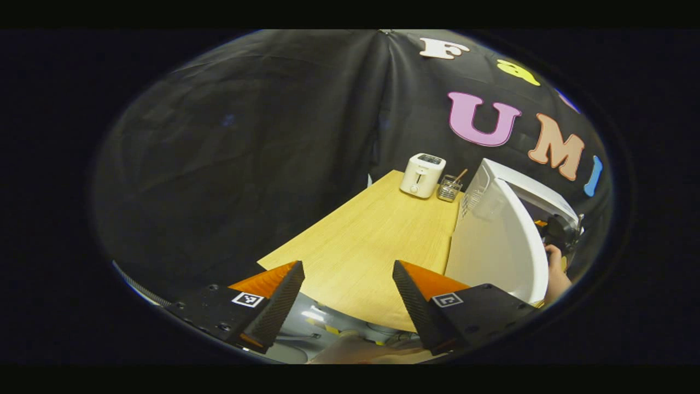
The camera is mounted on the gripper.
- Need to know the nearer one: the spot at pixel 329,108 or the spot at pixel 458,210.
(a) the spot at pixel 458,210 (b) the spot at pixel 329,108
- (b) the spot at pixel 329,108
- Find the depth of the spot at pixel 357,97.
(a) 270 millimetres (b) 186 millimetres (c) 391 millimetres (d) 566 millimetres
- (d) 566 millimetres
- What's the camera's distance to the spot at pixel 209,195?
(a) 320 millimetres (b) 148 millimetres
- (a) 320 millimetres
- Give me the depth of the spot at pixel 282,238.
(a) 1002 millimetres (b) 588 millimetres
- (b) 588 millimetres
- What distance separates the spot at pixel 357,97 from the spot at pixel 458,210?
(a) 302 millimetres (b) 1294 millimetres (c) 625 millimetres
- (c) 625 millimetres
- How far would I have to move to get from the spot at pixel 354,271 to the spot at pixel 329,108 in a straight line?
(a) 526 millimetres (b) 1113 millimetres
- (a) 526 millimetres
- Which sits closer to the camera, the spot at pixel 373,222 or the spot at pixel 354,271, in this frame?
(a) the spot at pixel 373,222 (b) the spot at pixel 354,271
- (b) the spot at pixel 354,271
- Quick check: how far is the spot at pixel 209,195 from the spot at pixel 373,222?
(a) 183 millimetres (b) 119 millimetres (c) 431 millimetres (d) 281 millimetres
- (c) 431 millimetres
